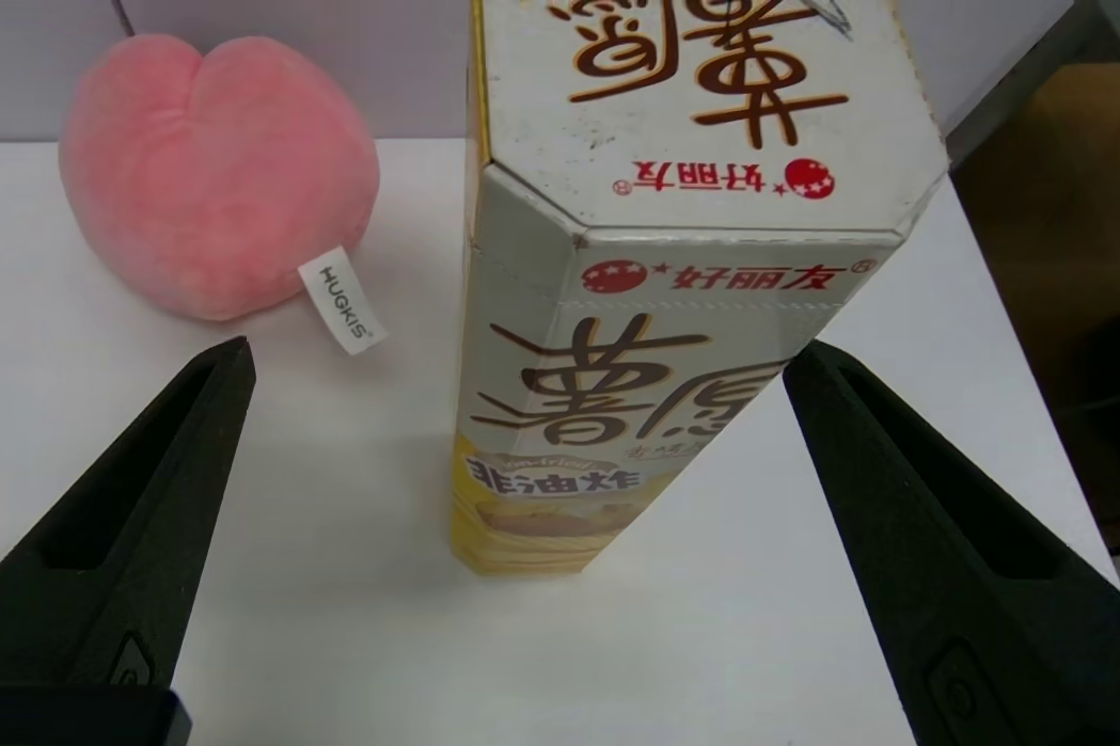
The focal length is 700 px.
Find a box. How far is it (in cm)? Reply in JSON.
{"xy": [705, 156], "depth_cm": 8.4}
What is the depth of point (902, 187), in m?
0.083
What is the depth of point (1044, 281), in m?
1.260
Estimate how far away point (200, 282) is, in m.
0.258
